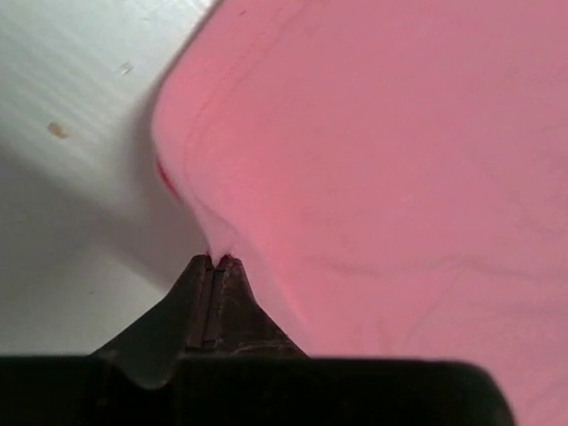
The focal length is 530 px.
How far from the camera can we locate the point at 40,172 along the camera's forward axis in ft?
0.538

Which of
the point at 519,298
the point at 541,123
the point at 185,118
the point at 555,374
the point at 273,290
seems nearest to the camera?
the point at 185,118

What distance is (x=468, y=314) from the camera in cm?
28.5

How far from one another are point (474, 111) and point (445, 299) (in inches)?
3.77

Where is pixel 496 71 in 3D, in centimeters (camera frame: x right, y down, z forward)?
(8.8, -5.9, 22.6)

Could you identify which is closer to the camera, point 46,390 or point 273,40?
point 46,390

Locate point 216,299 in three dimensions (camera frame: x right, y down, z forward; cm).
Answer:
(-1.4, 1.8, 10.7)

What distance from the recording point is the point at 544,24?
0.742ft

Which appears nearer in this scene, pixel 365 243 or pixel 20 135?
pixel 20 135

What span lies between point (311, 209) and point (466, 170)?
0.254ft

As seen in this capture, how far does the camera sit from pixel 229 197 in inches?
7.75

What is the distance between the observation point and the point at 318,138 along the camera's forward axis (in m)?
0.203

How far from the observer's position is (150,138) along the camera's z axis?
17.5cm

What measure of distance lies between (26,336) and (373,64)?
0.164 meters

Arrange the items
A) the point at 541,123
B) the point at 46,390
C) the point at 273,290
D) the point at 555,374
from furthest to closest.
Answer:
1. the point at 555,374
2. the point at 541,123
3. the point at 273,290
4. the point at 46,390

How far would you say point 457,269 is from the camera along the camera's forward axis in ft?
0.873

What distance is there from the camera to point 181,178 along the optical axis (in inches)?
7.19

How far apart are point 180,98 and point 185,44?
0.68 inches

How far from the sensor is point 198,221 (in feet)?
0.627

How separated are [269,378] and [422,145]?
205 mm

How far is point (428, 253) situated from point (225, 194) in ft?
0.357

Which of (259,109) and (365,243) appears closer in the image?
(259,109)

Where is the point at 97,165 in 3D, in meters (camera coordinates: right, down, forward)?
(-0.063, -0.016, 0.171)
